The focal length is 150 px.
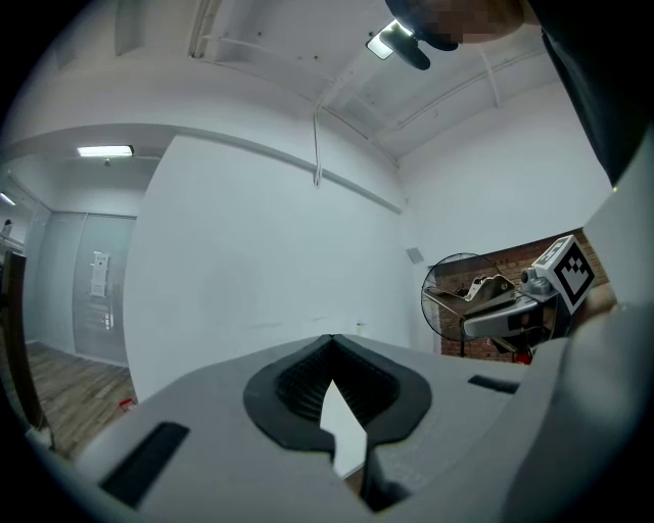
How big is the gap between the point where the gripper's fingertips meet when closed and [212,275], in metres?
0.79

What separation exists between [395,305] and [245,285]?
1349mm

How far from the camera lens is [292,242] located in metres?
0.94

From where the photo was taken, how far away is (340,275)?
3.624 feet

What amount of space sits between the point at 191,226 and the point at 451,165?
2.60 m

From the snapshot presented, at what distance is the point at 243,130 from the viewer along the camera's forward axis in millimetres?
804

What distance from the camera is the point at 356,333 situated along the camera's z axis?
107.5cm

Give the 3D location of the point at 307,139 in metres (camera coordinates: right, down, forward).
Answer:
(-0.178, -1.043, 1.120)

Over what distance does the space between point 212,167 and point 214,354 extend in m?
1.03

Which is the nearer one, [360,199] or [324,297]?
[324,297]

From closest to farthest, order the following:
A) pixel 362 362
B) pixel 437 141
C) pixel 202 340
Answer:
1. pixel 362 362
2. pixel 202 340
3. pixel 437 141

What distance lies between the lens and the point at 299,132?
109.6 cm

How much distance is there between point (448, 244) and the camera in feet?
4.94

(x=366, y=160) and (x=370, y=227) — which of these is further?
(x=366, y=160)

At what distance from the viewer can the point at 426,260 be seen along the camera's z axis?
1691mm

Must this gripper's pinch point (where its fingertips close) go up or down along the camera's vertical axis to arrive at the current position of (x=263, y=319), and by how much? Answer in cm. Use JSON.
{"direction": "down", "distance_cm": 25.5}

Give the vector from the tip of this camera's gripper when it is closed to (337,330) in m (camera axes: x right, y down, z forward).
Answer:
(0.059, 0.420, 0.883)

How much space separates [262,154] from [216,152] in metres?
0.32

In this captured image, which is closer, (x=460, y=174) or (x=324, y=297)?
(x=324, y=297)

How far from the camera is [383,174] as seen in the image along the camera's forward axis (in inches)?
69.22

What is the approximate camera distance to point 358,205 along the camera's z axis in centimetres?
140.0

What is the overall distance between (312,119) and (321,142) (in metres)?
0.36

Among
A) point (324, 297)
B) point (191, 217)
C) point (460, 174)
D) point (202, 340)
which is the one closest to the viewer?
point (202, 340)

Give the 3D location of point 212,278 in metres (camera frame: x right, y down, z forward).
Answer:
(-0.562, 0.086, 0.647)

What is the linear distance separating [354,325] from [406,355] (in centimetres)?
111.3

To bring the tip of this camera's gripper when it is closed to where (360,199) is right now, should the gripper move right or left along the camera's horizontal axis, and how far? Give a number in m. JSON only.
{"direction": "right", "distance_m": 0.309}

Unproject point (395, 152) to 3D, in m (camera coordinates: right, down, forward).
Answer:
(1.047, -1.665, 1.980)
